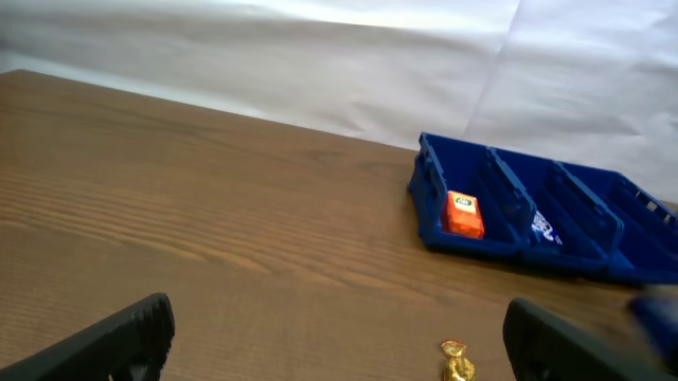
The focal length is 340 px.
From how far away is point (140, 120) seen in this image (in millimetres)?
527

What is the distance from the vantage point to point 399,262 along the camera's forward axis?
36.5 centimetres

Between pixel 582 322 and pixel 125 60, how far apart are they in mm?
749

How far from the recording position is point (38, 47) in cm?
59.3

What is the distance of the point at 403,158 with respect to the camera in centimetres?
58.6

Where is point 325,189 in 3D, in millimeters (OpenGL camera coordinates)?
(-8, 2, -460)

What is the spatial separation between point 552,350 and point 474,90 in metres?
0.546

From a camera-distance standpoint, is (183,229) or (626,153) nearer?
(183,229)

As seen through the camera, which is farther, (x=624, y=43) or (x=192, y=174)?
(x=624, y=43)

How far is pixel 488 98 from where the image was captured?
553mm

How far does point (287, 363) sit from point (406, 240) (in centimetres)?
20.3

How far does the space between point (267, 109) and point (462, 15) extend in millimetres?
342

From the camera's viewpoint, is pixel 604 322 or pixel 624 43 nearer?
pixel 604 322

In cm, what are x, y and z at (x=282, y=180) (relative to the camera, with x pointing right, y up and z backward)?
(-6.5, 1.5, -45.8)

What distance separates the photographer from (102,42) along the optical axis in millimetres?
580

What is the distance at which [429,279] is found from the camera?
1.152 ft

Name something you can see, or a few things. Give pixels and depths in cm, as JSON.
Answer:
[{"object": "gold candy", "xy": [457, 361], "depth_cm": 26.8}, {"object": "white backdrop", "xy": [317, 53], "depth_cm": 54.7}]

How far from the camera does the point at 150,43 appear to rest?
0.573 m
